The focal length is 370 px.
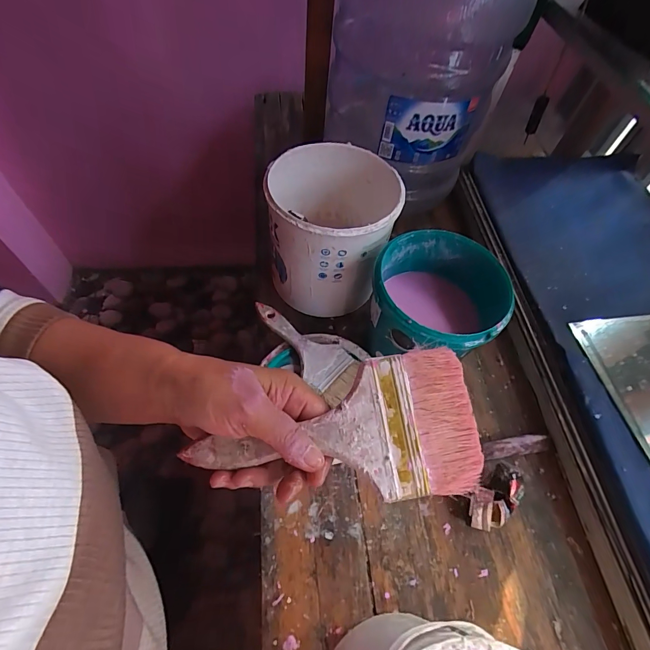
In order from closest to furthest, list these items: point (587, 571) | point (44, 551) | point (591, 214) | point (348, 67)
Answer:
point (44, 551), point (587, 571), point (348, 67), point (591, 214)

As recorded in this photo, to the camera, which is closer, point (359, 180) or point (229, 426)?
point (229, 426)

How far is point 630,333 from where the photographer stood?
559mm

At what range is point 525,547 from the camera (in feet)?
1.44

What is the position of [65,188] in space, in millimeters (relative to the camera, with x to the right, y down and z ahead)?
(-952, -501, 1352)

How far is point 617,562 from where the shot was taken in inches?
15.68

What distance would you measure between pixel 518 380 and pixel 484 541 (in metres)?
0.23

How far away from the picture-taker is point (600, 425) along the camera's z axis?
1.496 ft

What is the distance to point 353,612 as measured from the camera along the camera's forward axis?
39.1cm

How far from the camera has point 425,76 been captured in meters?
0.49

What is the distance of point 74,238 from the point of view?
1.41 m

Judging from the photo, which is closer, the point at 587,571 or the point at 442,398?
the point at 442,398

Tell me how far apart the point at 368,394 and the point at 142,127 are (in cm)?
115.3

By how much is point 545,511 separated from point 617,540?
0.07 m

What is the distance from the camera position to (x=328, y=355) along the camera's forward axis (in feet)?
1.66

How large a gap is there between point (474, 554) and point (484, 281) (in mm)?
330

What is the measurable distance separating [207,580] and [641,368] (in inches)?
41.84

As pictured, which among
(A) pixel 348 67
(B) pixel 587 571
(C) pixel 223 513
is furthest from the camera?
(C) pixel 223 513

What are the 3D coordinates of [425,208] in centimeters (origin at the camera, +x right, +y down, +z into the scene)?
(18.8, -21.7, 68.6)

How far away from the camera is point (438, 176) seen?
2.045 feet

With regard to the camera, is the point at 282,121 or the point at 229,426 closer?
the point at 229,426

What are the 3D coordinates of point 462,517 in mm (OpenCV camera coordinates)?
(166, 232, 446)

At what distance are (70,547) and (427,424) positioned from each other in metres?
0.22
